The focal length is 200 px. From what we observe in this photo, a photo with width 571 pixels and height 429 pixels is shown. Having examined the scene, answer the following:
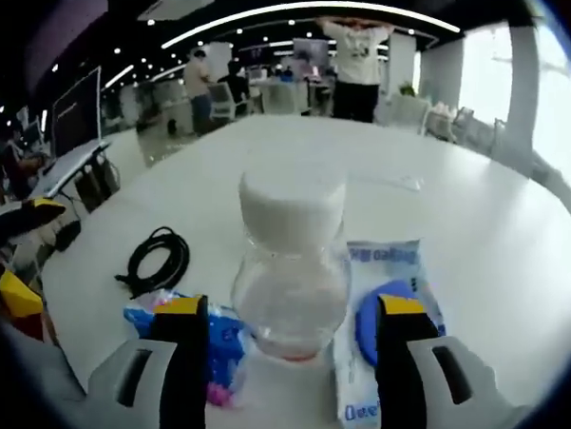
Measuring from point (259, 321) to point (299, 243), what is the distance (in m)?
0.046

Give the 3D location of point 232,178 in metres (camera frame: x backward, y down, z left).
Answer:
(-0.428, -0.079, 0.117)

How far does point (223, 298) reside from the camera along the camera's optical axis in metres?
0.207

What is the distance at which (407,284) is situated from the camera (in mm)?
196

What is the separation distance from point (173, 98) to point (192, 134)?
115.3cm

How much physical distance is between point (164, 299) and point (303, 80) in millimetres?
3251

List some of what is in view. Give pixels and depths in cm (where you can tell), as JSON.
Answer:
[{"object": "blue tissue pack", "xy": [226, 345], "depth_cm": 13.4}, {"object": "black cable", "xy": [155, 262]}, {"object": "clear bottle", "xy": [291, 271]}, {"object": "white table", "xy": [267, 135], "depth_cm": 67.9}, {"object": "blue-and-white wipes pack", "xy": [367, 326], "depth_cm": 16.0}]

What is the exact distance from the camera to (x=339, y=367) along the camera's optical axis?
12.9 cm

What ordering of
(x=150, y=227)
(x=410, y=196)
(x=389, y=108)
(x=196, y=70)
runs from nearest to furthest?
(x=150, y=227), (x=410, y=196), (x=389, y=108), (x=196, y=70)

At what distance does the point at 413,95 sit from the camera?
2.294 meters

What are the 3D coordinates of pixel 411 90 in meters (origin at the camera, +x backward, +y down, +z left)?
(-2.291, -1.957, -2.000)

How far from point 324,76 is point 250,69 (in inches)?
48.01

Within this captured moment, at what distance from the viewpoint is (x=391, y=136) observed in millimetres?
696

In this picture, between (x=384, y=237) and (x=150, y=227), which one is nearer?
(x=384, y=237)

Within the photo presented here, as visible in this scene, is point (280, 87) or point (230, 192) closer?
point (230, 192)

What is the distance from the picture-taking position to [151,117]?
3.475 m

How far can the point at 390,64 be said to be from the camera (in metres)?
3.394

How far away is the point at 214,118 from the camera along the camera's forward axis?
8.282 feet
